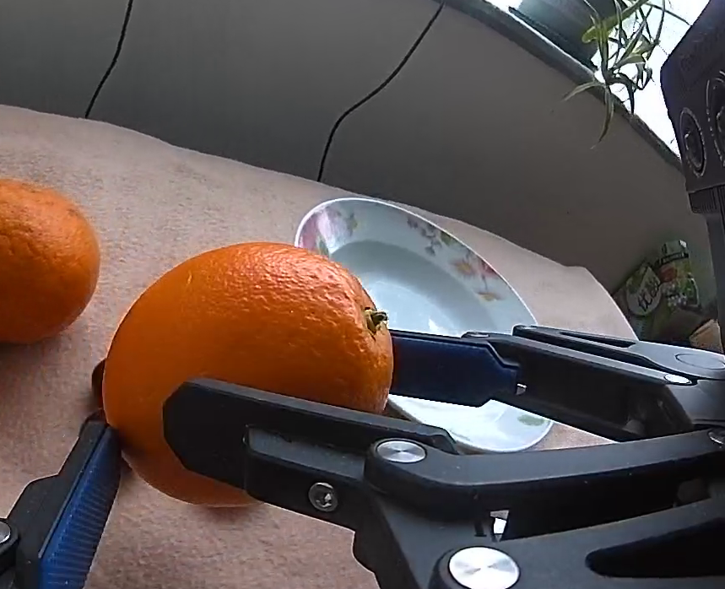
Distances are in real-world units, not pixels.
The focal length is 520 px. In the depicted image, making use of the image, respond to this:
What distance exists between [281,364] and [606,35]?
1.831ft

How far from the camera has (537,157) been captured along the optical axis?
2.079 ft

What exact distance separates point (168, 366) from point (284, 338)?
0.081 ft

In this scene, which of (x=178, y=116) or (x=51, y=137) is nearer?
(x=51, y=137)

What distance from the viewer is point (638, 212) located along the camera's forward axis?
791mm

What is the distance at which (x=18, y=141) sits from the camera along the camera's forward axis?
24.6 cm

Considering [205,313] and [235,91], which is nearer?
[205,313]

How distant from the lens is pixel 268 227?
31.4 centimetres

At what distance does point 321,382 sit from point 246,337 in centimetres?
1.8

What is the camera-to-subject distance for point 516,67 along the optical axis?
20.99 inches

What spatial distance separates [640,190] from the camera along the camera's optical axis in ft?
2.46

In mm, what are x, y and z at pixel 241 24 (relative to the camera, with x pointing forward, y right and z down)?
(407, -96, -241)

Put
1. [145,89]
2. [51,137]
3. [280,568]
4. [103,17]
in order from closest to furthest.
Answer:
[280,568], [51,137], [103,17], [145,89]

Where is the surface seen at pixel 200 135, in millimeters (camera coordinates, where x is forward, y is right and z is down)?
(467, -152, -155)

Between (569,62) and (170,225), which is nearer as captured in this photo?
(170,225)

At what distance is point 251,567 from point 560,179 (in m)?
0.66

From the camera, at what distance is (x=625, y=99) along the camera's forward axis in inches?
24.32

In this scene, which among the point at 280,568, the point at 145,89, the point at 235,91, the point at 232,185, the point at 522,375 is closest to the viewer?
the point at 522,375

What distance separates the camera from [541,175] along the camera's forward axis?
2.163 ft

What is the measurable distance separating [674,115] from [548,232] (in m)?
0.65

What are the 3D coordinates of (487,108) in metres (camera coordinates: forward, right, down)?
(0.558, 0.150, -0.208)

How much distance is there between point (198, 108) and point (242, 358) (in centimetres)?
41.5

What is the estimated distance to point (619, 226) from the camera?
0.80 meters
